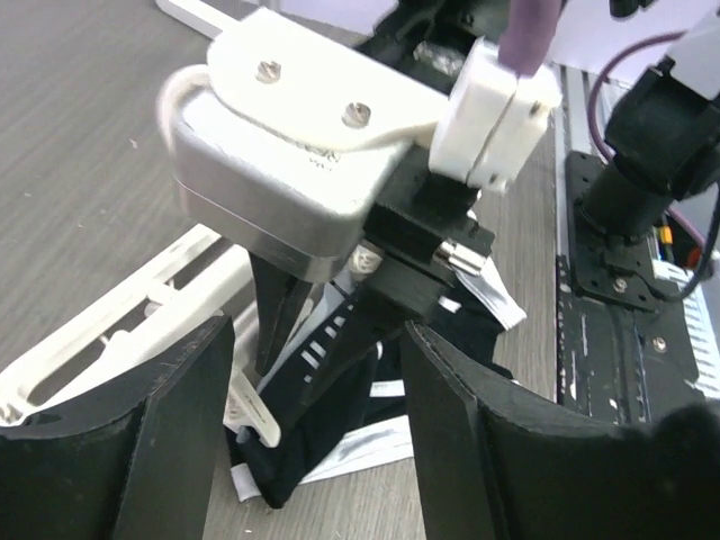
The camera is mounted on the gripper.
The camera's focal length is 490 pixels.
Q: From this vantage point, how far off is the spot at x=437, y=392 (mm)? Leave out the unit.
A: 102
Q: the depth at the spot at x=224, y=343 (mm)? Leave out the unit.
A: 132
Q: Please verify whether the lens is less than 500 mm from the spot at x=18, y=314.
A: yep
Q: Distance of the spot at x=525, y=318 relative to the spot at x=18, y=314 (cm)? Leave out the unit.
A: 36.8
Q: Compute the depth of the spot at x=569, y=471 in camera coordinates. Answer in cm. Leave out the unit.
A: 5.1
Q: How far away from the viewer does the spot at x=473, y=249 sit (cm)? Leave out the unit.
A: 15.3
